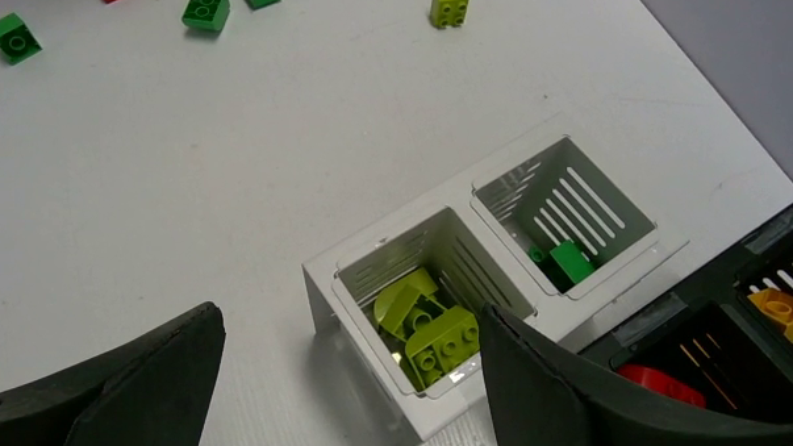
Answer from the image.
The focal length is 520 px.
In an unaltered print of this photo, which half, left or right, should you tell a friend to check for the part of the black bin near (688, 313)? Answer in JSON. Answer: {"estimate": "right"}
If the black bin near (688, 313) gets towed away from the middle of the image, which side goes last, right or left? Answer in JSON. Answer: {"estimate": "left"}
